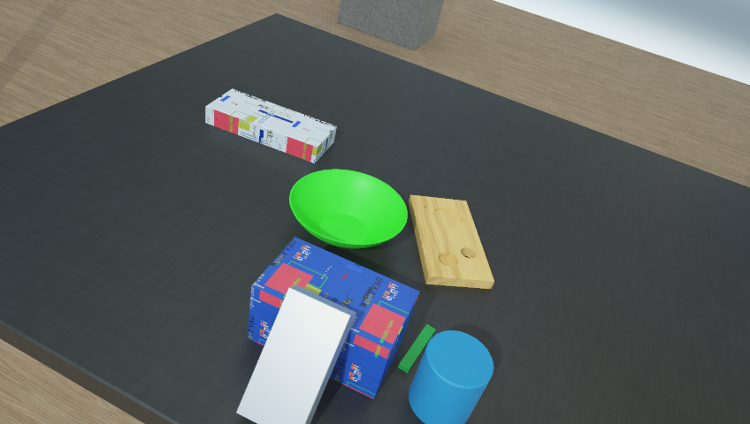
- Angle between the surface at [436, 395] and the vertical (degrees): 0
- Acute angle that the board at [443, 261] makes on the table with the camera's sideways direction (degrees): 85
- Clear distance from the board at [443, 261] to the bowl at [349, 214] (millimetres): 34
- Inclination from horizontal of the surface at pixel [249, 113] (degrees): 0
